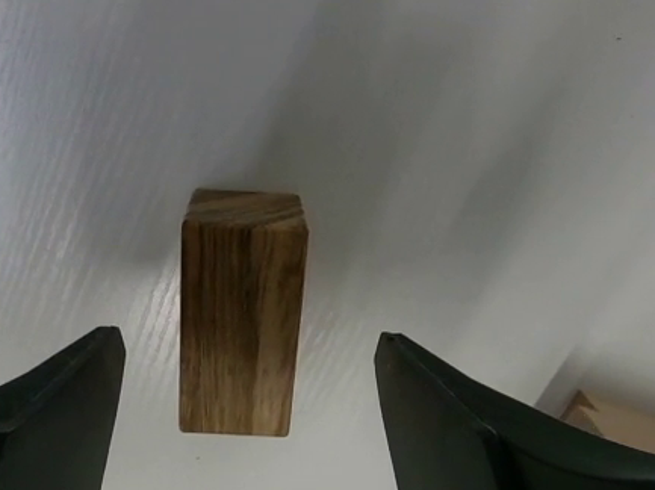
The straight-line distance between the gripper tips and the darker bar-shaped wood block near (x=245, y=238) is 3.0cm.
